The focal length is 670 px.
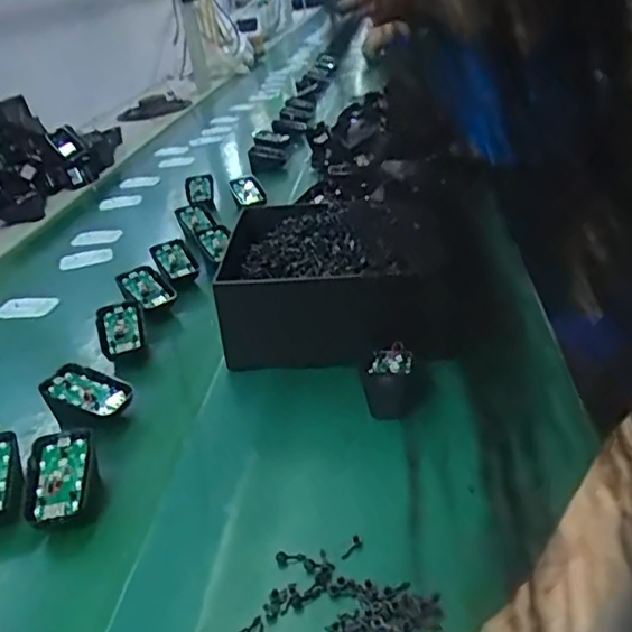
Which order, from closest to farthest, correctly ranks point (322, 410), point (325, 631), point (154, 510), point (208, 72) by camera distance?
point (325, 631) < point (154, 510) < point (322, 410) < point (208, 72)

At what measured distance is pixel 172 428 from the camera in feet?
1.78

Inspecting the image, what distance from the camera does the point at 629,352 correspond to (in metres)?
0.60

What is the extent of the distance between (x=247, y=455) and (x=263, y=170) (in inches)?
28.83

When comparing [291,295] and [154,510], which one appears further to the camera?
[291,295]

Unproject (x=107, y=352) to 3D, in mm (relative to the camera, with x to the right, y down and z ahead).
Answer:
(-194, 34, 623)

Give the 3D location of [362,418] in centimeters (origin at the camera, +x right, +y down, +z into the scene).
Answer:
(3.5, 7.8, 51.2)

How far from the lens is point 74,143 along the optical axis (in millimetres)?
1265

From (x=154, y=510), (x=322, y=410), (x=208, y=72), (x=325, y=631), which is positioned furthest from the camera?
(x=208, y=72)

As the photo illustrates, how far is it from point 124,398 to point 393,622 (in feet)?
0.97

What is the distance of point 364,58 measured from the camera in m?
2.13

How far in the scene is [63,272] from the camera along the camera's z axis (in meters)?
0.87

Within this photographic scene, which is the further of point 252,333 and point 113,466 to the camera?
point 252,333

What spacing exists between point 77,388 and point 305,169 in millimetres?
767

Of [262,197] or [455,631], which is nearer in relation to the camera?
[455,631]

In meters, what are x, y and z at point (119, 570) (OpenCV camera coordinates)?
(-0.122, 0.158, 0.416)

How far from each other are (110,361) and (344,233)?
0.807 ft

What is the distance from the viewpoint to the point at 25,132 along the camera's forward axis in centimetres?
129.6

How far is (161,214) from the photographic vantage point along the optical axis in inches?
47.34

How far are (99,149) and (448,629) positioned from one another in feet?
3.97

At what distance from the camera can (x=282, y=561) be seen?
39.8cm

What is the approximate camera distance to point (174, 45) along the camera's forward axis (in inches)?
83.76

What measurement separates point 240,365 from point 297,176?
2.267 ft
